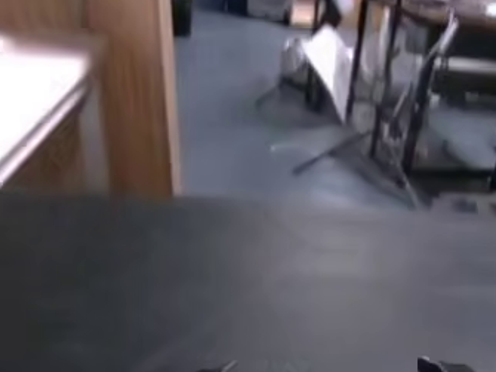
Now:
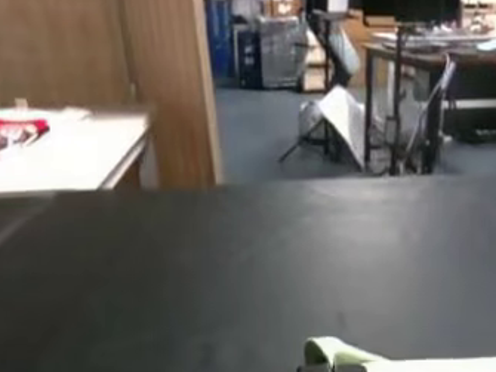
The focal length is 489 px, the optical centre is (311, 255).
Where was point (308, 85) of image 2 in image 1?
[296, 19]
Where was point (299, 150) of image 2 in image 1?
[279, 93]
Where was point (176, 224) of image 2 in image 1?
[73, 268]
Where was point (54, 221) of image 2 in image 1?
out of view
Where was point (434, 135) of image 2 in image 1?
[423, 98]
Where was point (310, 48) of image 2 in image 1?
out of view
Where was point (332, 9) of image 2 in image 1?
out of view
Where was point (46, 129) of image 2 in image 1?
out of view
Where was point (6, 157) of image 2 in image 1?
out of view
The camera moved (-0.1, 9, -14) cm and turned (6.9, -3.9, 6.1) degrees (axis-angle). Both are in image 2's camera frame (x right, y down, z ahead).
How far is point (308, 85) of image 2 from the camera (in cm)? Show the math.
Same point in image 1: (296, 19)
Lens distortion: small
Corrected for the turn = (296, 19) rotated by (-6.9, 3.9, -6.1) degrees = (308, 89)
Shift in y = 89 − 85 = 4 px, too small to triangulate
Depth ≈ 599.5 cm
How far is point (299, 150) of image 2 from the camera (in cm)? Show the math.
Same point in image 1: (279, 93)
Lens distortion: small
Corrected for the turn = (279, 93) rotated by (-6.9, 3.9, -6.1) degrees = (299, 159)
Shift in y = 159 − 150 = 9 px, too small to triangulate
Depth ≈ 366.1 cm
